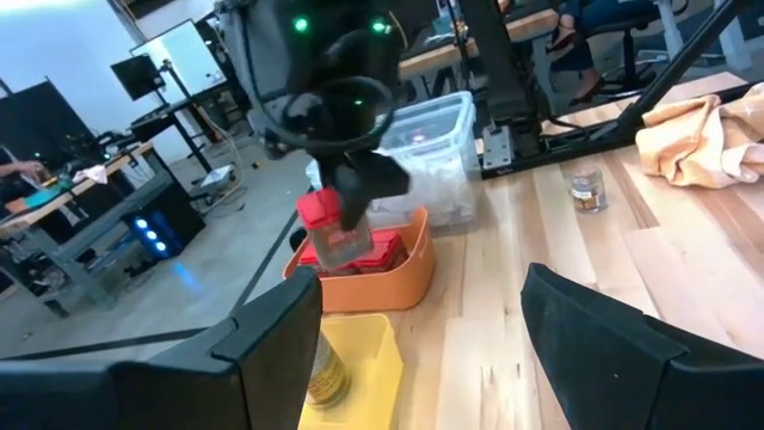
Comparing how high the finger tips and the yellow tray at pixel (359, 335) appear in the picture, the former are higher.
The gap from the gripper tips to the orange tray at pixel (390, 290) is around 0.406 metres.
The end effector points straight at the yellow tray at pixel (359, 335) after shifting 0.042 metres left and 0.234 metres down.
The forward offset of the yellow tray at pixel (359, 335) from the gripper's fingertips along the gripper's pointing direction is 0.292 metres.
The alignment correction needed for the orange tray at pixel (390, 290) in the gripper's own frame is 0.005 metres left and 0.206 metres down.
